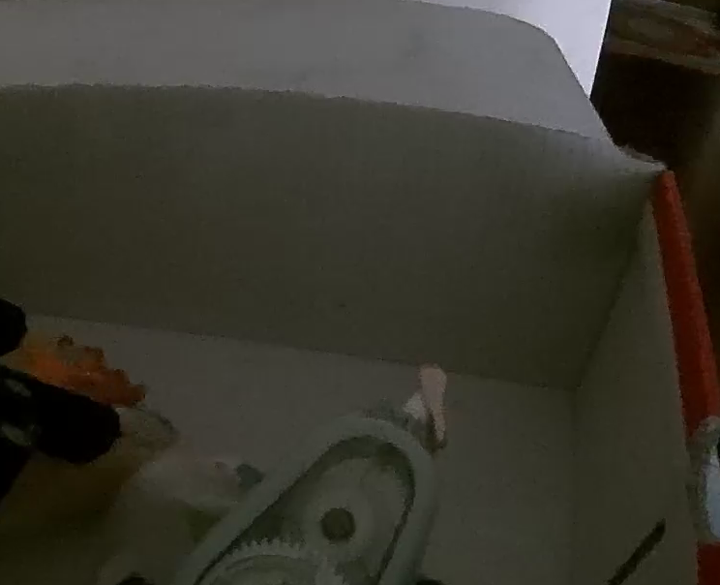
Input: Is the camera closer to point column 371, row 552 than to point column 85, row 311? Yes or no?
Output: yes
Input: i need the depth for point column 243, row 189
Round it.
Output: 0.23 metres
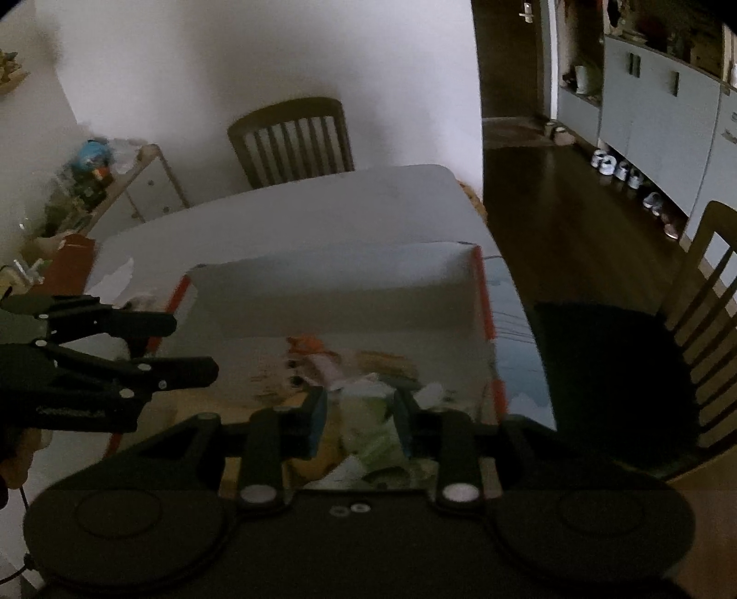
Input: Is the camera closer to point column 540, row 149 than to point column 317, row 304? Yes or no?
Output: no
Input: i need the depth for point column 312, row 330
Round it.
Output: 0.36 metres
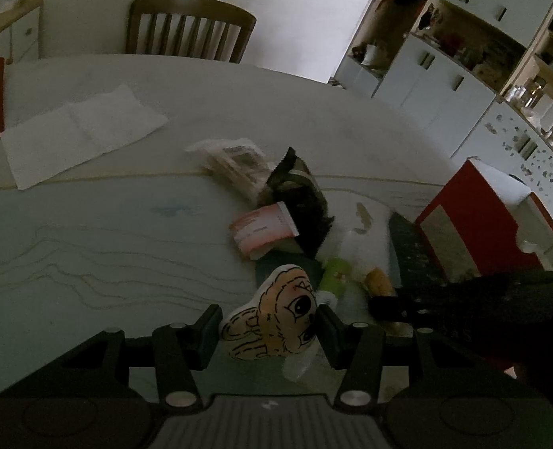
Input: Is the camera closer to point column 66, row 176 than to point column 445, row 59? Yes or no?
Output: yes
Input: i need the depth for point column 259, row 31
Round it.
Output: 1.02 metres
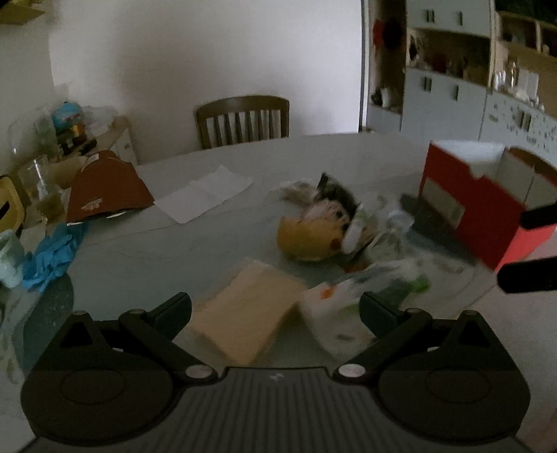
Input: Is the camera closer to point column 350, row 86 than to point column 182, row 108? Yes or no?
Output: no
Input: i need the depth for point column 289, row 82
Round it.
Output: 1.21 metres
